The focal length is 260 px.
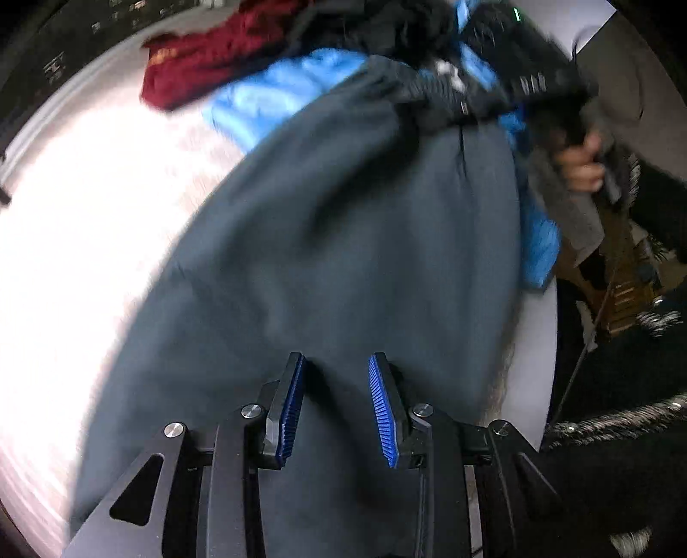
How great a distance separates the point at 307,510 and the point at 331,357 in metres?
0.08

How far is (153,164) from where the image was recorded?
169 millimetres

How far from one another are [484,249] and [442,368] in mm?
79

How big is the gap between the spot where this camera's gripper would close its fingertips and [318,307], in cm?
2.7

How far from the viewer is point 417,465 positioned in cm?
6.2

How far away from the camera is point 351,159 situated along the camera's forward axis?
0.15 metres

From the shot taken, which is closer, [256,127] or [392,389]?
[392,389]

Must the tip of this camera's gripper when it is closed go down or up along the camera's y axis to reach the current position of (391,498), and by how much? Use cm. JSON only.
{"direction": "down", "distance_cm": 7.7}

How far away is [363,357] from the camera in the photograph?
0.13 m

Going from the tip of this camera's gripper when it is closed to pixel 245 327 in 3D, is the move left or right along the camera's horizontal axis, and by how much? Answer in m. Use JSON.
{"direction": "left", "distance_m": 0.049}

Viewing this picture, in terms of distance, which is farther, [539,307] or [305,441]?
[539,307]

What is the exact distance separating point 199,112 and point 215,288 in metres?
0.20

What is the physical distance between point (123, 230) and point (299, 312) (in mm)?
159

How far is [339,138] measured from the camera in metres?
0.15

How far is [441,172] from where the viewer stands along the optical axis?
16.2 cm

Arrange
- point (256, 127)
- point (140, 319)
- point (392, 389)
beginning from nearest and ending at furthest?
point (392, 389), point (140, 319), point (256, 127)

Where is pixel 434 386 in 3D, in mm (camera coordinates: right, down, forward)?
(49, 53, 128)

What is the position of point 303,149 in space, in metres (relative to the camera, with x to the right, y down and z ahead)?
(-0.024, -0.085, 0.148)

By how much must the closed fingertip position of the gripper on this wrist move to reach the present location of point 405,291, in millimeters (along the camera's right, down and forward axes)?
(35, -32, 11)

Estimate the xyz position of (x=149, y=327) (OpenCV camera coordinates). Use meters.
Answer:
(-0.109, 0.023, 0.119)

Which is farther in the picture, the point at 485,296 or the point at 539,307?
the point at 539,307

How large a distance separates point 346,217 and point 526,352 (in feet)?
0.64

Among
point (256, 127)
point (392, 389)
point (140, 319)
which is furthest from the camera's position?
point (256, 127)

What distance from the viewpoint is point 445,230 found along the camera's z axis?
15.1cm

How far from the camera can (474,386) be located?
0.13m

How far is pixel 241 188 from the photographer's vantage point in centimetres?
14.1

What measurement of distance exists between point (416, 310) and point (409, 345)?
0.02 m
